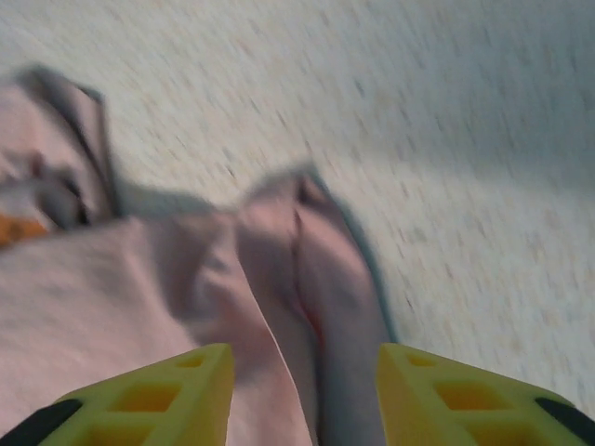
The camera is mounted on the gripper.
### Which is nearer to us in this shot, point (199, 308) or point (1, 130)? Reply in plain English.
Comparing point (199, 308) with point (1, 130), the nearer to the camera is point (199, 308).

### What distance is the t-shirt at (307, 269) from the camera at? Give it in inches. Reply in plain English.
The t-shirt at (307, 269) appears at a camera distance of 7.1 inches.

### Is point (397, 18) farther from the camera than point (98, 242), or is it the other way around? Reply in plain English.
In terms of distance to the camera, between point (397, 18) and point (98, 242) the larger belongs to point (98, 242).

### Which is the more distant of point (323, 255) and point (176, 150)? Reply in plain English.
Of the two, point (323, 255) and point (176, 150), the farther is point (176, 150).

